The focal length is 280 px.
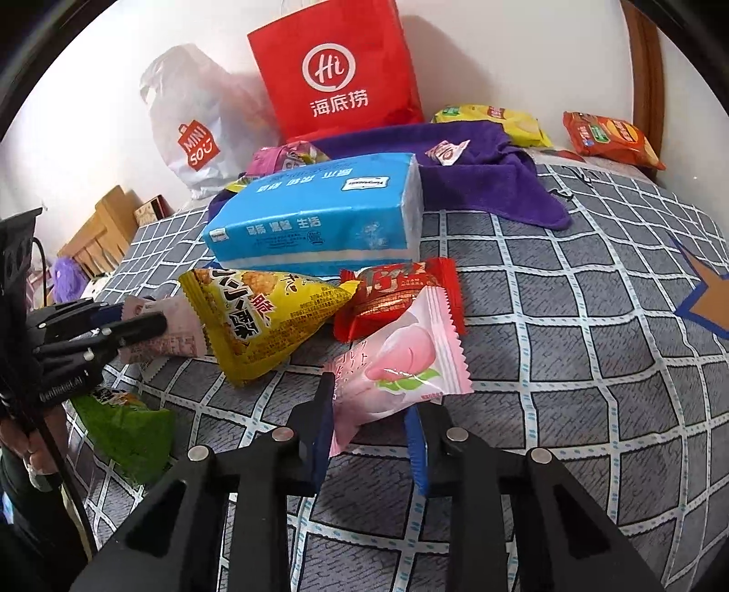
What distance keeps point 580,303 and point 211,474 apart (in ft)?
0.61

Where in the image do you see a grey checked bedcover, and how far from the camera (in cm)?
(570, 364), 11.1 cm

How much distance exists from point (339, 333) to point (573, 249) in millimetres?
169

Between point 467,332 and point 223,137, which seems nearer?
point 467,332

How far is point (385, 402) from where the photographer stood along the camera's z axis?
0.09 metres

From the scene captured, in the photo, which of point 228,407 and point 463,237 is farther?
point 463,237

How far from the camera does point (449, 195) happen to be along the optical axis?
21.2cm

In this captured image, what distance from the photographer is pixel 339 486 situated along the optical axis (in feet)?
0.32

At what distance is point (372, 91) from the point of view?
0.32 meters

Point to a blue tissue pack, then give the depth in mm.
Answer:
[318, 218], 154 mm

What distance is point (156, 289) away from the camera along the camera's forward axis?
25.1cm

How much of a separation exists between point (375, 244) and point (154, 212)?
89.3 cm

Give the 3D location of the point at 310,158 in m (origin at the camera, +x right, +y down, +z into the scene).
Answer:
(-0.067, -0.171, 0.282)

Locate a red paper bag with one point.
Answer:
[337, 68]

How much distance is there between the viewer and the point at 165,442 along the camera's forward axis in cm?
11.4

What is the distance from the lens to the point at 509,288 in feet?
0.49

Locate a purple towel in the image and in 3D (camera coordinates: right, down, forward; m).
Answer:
(492,182), at (0.097, -0.100, 0.191)

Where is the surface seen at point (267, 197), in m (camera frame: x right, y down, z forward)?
(-0.072, -0.079, 0.178)

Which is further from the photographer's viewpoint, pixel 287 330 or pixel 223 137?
pixel 223 137

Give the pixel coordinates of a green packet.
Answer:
(122,428)

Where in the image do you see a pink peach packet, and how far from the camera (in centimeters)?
[401, 355], 9.4 centimeters

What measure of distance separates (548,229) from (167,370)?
12.02 inches

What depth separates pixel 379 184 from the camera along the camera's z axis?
0.15 metres
